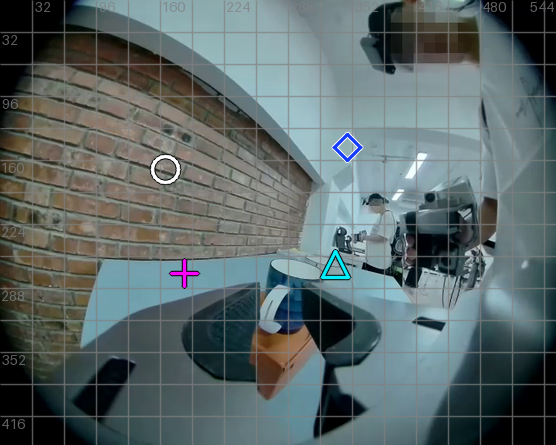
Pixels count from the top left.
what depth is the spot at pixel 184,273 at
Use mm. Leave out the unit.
344
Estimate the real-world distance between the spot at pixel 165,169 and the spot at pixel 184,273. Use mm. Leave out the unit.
340
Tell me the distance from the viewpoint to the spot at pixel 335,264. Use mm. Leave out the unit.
241
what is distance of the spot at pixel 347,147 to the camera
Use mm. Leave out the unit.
1054
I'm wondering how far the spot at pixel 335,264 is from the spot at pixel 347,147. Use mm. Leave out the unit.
1235
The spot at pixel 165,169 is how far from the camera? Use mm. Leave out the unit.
327
